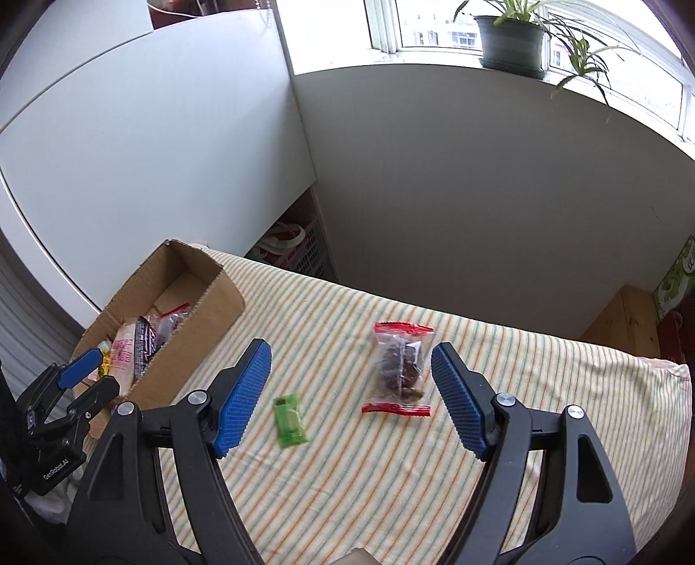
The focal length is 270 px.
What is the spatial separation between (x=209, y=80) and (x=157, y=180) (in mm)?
212

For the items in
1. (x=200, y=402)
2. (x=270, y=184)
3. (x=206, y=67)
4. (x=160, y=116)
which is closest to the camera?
(x=200, y=402)

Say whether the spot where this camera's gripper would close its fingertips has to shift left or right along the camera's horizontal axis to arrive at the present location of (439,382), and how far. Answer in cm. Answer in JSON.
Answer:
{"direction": "right", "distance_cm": 3.7}

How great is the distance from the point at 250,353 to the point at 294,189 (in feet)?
2.082

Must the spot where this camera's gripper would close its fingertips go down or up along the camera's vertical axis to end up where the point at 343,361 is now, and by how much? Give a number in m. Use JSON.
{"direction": "down", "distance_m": 0.044}

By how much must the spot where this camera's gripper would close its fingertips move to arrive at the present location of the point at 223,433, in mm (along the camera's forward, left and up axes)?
(-67, 38, -10)

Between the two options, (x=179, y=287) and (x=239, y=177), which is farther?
(x=239, y=177)

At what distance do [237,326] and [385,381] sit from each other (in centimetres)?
18.0

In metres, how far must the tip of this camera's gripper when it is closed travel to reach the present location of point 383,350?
0.096

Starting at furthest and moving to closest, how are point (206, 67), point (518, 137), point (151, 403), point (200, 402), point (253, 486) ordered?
point (518, 137), point (206, 67), point (151, 403), point (253, 486), point (200, 402)

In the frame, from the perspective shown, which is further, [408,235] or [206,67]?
[408,235]

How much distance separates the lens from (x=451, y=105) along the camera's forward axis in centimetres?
42.9

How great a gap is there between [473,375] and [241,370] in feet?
0.273

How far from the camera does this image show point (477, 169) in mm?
503

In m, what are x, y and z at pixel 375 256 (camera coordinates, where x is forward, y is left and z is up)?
(0.861, -0.085, 0.058)

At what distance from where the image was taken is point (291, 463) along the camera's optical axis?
179mm

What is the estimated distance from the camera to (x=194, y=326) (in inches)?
9.13

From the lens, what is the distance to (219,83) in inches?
14.55

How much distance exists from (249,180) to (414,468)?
0.574 meters

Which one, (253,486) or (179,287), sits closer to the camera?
(253,486)

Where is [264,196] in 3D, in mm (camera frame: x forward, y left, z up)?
(584, 196, 180)

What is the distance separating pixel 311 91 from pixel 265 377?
647 millimetres

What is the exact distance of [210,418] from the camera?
0.065m

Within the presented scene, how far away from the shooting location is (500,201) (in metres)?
0.525

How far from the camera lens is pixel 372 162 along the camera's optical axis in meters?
0.617

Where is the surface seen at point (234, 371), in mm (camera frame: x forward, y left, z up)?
(85, 41, -35)

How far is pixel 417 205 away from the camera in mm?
650
